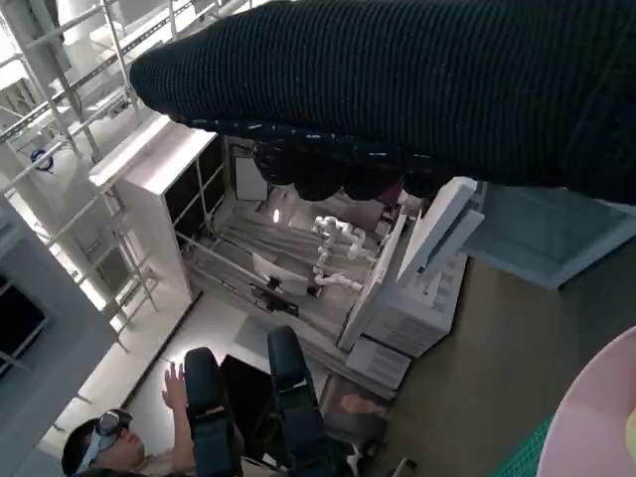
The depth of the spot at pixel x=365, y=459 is 3.66 meters.
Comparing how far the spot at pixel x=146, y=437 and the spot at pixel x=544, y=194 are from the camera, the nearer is the spot at pixel x=544, y=194.
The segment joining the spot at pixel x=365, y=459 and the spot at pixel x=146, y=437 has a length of 2.13 meters.
